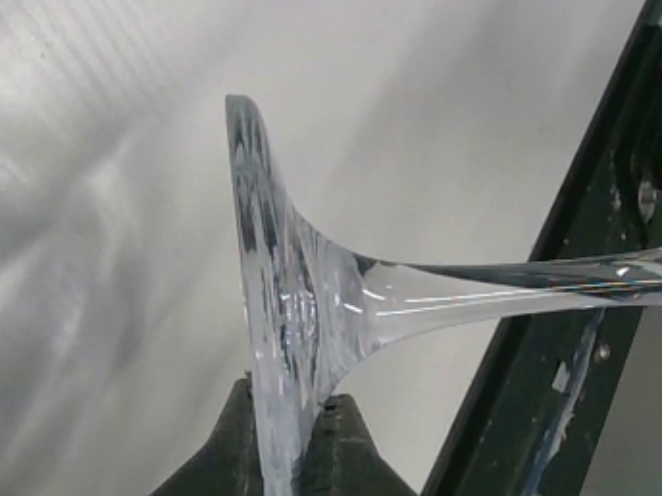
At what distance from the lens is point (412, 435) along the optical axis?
0.265 m

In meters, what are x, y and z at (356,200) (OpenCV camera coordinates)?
(0.008, -0.014, 0.232)

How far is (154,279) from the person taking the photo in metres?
0.173

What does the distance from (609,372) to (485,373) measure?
146mm

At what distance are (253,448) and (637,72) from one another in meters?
0.392

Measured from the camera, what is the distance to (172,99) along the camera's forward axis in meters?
0.175

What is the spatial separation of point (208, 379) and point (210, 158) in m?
0.054

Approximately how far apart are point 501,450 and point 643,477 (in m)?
0.242

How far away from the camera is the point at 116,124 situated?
0.536ft

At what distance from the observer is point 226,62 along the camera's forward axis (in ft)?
0.614

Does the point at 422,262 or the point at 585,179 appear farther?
the point at 585,179

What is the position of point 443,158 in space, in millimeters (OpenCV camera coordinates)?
(40, -31, 271)

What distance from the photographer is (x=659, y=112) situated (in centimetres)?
44.8

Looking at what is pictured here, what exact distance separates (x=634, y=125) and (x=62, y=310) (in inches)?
14.11

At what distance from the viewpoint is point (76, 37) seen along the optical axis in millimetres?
155

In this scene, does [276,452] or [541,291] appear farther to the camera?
[541,291]

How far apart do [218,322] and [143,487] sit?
0.044 m

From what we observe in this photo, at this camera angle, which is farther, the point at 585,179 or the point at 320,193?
the point at 585,179

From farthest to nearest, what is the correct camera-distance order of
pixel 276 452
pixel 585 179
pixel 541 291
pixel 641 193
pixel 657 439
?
pixel 657 439 > pixel 641 193 > pixel 585 179 > pixel 541 291 > pixel 276 452

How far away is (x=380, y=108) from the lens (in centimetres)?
23.9

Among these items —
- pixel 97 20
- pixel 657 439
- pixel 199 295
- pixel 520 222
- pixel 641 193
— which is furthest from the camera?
pixel 657 439

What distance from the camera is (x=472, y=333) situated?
29.6cm

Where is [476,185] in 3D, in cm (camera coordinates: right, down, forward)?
(5.6, -2.4, 29.2)
